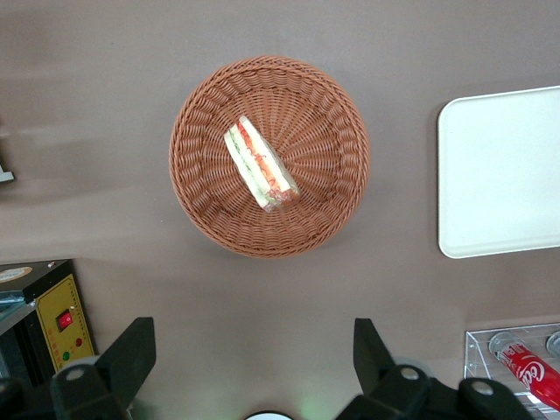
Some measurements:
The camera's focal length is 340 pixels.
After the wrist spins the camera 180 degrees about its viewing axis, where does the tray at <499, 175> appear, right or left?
Left.
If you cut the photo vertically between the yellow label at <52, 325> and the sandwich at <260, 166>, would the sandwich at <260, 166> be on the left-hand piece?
No.
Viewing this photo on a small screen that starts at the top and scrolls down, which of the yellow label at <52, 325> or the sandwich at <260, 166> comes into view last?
The yellow label.
